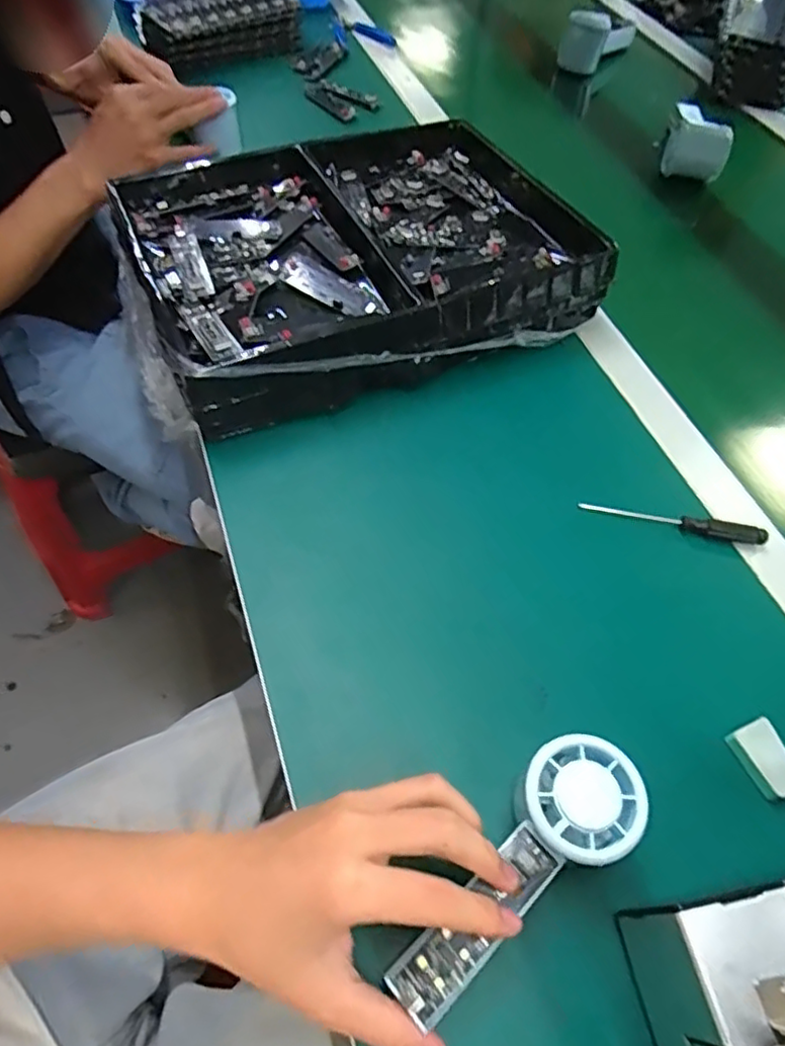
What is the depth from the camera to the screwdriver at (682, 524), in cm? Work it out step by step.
Opposite edges: (578, 503), (768, 539)
True size parallel to the image plane ≈ 14.2 cm
Size in the image = √((768 − 578)² + (539 − 503)²) = 193 px
Focal length ≈ 630 px
Distance = focal length × true size / size in the image = 630 × 14.2 / 193 = 46.4 cm
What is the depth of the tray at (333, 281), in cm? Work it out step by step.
Opposite edges: (140, 367), (618, 248)
True size parallel to the image plane ≈ 44.0 cm
Size in the image = √((618 − 140)² + (367 − 248)²) = 493 px
Distance = focal length × true size / size in the image = 630 × 44.0 / 493 = 56.2 cm
